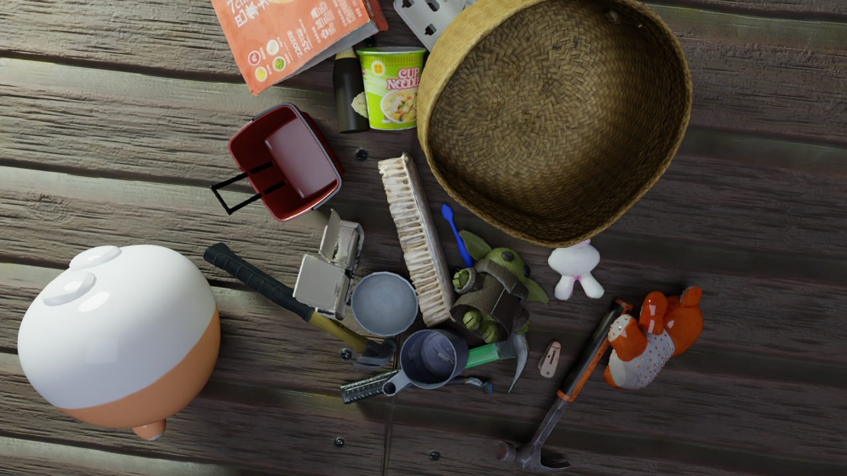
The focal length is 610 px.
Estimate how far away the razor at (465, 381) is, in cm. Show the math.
Opposite edges: (446, 382), (492, 391)
Actual size across the line of sight ≈ 7.7 cm
Apparent size = √((492 − 446)² + (391 − 382)²) = 47 px
Depth = focal length × actual size / apparent size = 610 × 7.7 / 47 = 99.9 cm
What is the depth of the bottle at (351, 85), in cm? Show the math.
Opposite edges: (344, 50), (354, 132)
Actual size across the line of sight ≈ 12.0 cm
Apparent size = √((354 − 344)² + (132 − 50)²) = 83 px
Depth = focal length × actual size / apparent size = 610 × 12.0 / 83 = 88.2 cm
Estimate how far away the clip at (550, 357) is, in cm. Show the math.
Opposite edges: (555, 340), (543, 377)
Actual size across the line of sight ≈ 6.2 cm
Apparent size = √((555 − 543)² + (377 − 340)²) = 39 px
Depth = focal length × actual size / apparent size = 610 × 6.2 / 39 = 97.0 cm
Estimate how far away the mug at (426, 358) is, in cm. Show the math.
Opposite edges: (386, 382), (464, 369)
Actual size across the line of sight ≈ 11.9 cm
Apparent size = √((464 − 386)² + (382 − 369)²) = 79 px
Depth = focal length × actual size / apparent size = 610 × 11.9 / 79 = 91.9 cm
